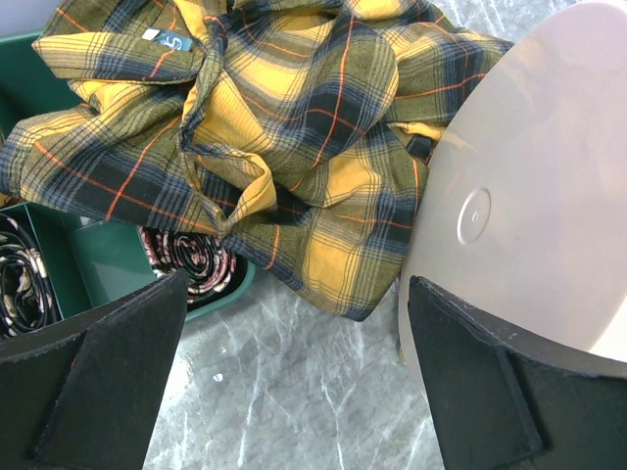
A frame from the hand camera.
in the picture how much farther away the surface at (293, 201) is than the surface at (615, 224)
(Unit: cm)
16.4
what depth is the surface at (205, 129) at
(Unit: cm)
23.2
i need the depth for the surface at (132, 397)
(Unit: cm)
10.5
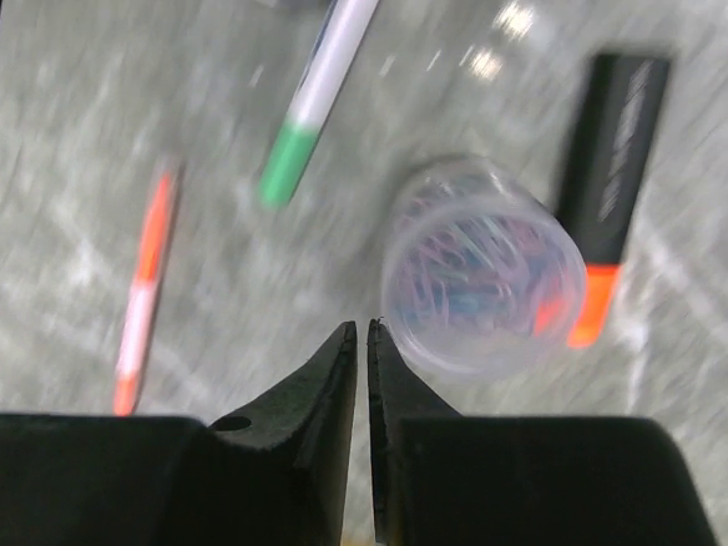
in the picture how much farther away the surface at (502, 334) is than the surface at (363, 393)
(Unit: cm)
6.5
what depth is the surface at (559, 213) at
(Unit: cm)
17.5
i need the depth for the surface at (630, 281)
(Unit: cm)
19.4
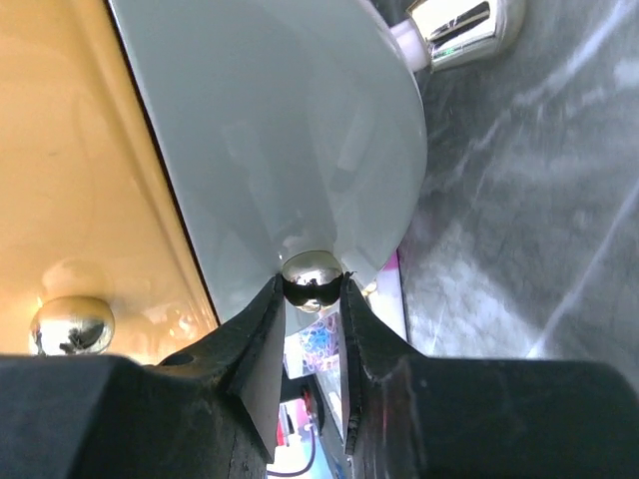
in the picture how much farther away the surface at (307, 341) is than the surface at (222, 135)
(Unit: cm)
26.0
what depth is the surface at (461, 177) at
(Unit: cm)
14.2
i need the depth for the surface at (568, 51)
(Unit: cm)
9.2
